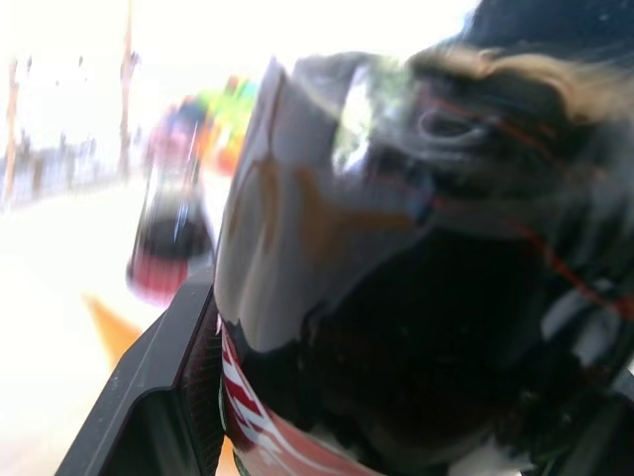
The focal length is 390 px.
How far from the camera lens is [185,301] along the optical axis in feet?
0.23

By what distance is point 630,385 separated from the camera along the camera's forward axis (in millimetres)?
61

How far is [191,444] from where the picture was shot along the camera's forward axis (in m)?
0.06

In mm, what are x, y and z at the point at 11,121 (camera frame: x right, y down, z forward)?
(-317, -122, 399)

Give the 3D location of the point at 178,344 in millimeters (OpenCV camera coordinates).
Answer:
(-23, 17, 63)

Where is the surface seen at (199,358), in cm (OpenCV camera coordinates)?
(-1.9, 1.9, 6.3)

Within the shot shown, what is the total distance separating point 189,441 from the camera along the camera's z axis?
0.06 m

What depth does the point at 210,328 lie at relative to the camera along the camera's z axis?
67 mm

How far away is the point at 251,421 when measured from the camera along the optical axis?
61mm

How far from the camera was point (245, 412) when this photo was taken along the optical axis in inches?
2.44

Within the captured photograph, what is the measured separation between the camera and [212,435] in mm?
67

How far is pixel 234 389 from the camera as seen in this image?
63 millimetres
